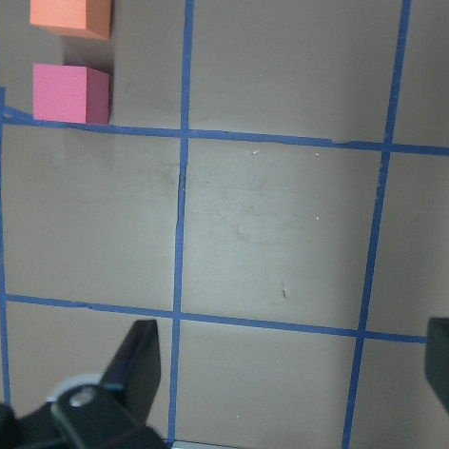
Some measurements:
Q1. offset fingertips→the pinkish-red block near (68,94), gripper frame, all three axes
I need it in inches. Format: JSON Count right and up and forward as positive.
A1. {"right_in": -8.9, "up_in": 4.1, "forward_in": 13.6}

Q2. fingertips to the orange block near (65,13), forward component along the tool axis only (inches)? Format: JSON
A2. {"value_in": 13.5}

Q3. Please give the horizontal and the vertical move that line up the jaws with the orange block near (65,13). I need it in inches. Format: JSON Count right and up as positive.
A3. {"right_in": -8.7, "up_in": 7.3}

